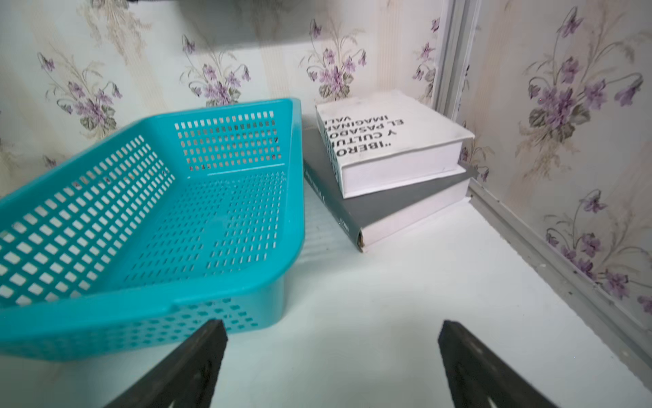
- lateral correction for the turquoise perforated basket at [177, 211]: left
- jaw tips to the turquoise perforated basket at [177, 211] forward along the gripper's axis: 230 millimetres
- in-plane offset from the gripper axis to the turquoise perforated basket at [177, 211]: left: 225 millimetres / down: 73 millimetres
